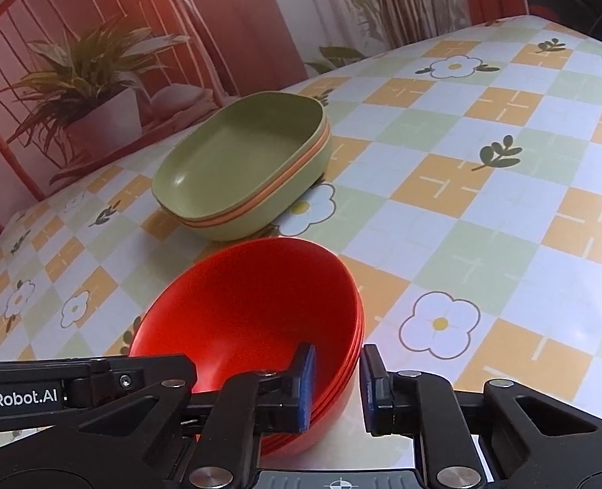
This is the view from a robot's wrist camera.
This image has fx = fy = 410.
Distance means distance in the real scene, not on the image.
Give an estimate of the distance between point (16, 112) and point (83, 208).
25.8 cm
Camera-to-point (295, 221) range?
31.6 cm
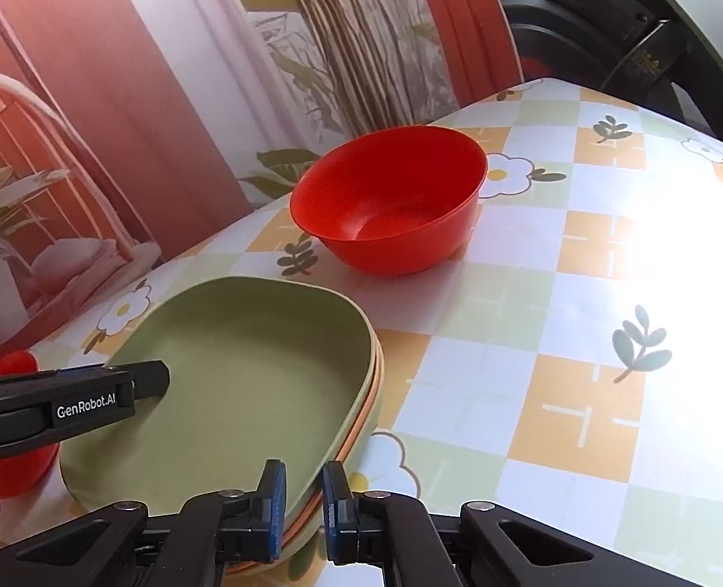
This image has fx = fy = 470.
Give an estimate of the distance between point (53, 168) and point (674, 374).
52.0 cm
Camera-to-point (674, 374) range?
18.8 cm
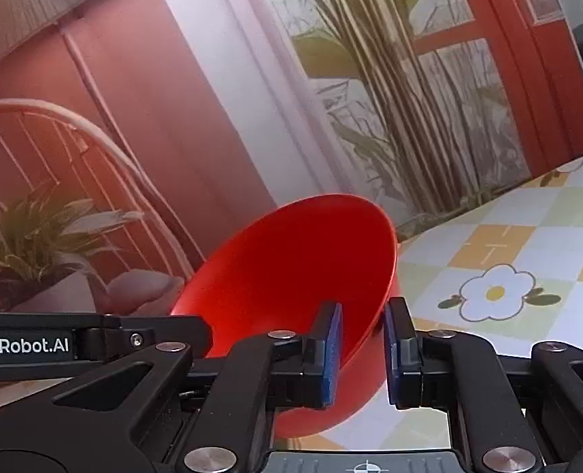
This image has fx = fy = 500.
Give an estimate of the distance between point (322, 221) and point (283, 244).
2.2 cm
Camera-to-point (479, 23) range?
48.2 cm
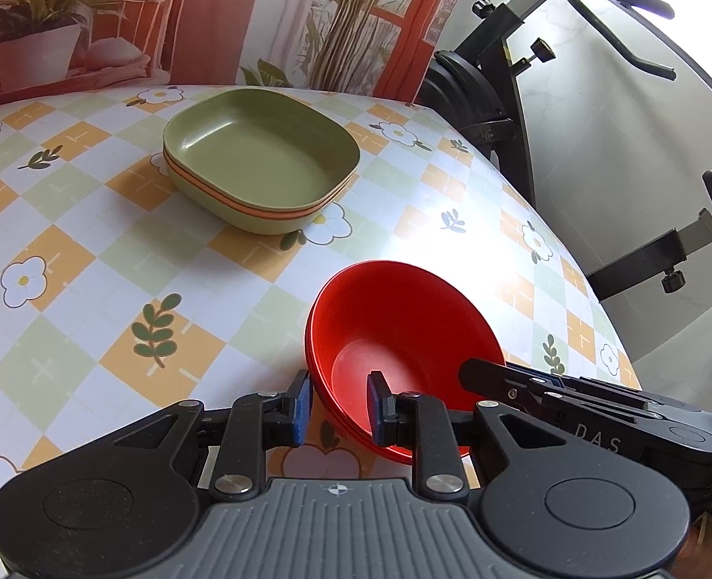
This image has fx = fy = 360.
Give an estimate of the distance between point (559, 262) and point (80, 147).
57.1 cm
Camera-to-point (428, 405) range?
9.7 cm
